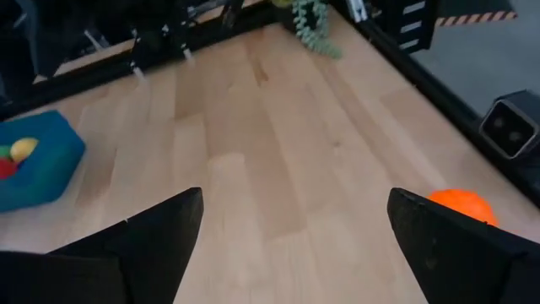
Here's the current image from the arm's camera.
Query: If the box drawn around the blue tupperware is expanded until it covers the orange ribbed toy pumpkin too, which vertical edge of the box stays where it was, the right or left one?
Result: left
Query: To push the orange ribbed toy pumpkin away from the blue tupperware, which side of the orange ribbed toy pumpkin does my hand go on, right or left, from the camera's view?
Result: left
